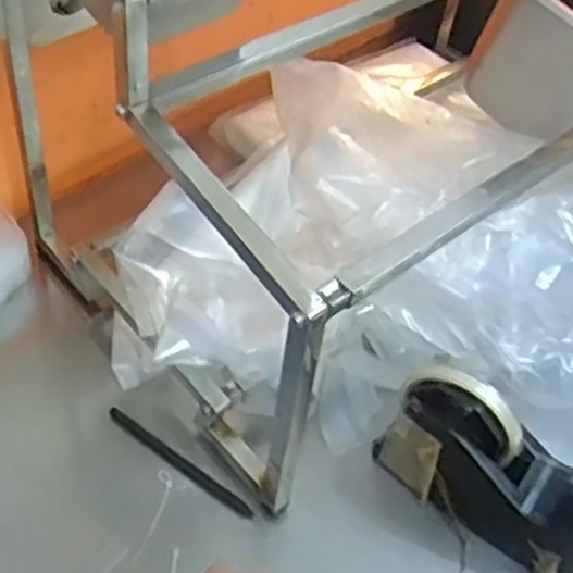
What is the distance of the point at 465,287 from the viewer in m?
0.577

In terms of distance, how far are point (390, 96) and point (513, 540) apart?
13.92 inches

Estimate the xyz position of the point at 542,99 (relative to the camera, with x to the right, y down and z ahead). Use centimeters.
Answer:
(23.3, -17.3, 72.1)

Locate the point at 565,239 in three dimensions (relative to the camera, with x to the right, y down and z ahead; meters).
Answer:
(0.242, -0.043, 0.698)

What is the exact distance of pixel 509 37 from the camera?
0.693m

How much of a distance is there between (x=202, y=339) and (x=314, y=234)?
0.368ft

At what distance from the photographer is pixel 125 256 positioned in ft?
2.266

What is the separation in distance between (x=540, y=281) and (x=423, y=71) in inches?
16.00

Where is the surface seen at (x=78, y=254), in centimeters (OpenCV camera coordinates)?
(-18.1, -2.8, 66.8)

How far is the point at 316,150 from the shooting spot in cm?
62.0

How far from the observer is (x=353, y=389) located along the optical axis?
652mm

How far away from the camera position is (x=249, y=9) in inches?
32.97

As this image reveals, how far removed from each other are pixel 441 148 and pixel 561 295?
0.560 feet

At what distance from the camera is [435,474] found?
59.0 cm

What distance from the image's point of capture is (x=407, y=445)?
23.42 inches

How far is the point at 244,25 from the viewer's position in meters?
0.846
